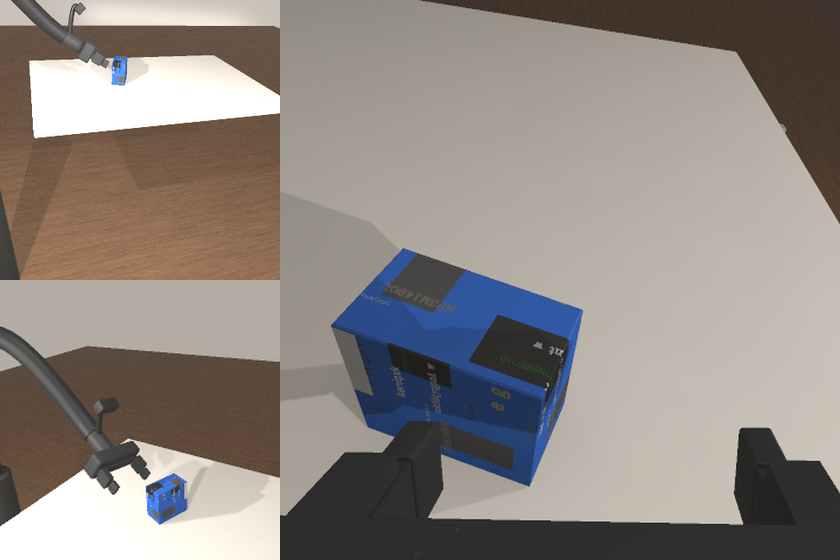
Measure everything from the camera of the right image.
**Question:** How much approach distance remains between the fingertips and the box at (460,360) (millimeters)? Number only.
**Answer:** 27

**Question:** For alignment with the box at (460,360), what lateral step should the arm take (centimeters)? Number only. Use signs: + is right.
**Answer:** -4.6

